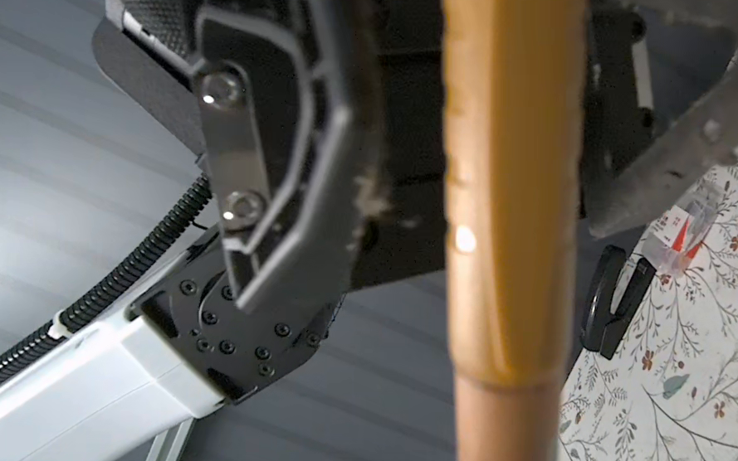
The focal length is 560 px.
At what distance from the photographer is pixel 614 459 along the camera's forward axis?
0.44 metres

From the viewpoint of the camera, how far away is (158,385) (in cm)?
25.5

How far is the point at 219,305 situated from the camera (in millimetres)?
241

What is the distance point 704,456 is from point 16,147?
2.212 ft

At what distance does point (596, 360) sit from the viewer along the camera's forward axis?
541 millimetres

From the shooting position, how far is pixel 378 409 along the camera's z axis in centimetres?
67.5

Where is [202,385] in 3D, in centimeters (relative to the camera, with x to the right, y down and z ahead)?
(-6.3, 5.8, 25.0)

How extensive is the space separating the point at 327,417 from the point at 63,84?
415mm

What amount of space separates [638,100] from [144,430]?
23.9 centimetres

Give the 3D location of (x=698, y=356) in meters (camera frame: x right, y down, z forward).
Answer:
(0.251, 0.091, 0.381)

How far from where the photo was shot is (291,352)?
24.5cm

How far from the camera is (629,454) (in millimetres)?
425

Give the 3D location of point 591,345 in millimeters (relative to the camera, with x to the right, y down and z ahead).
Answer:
(217, 106, 512)

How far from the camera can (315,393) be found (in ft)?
2.23

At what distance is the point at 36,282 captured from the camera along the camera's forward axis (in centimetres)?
68.5
